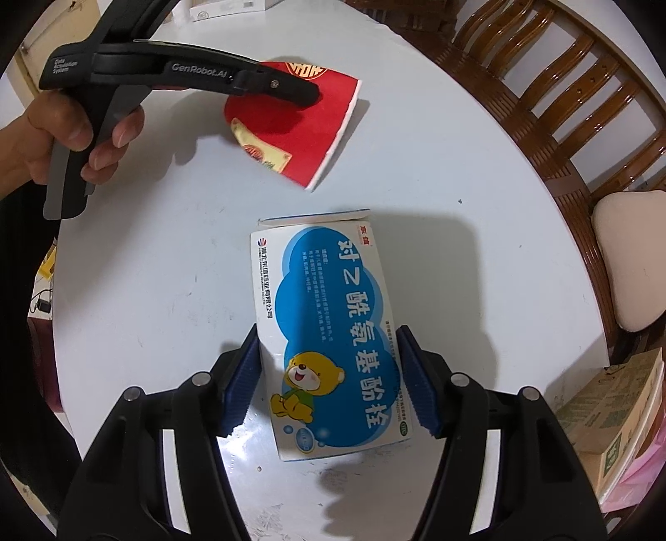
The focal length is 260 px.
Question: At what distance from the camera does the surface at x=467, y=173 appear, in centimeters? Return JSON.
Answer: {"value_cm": 16.9}

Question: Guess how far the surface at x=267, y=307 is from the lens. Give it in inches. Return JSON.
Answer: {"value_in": 4.1}

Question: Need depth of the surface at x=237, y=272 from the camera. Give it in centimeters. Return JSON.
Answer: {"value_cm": 13.2}

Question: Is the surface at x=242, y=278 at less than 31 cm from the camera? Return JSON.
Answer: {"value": true}

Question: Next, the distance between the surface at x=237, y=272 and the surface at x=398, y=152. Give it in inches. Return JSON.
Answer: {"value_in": 5.4}

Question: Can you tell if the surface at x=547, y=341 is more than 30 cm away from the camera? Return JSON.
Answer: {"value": false}

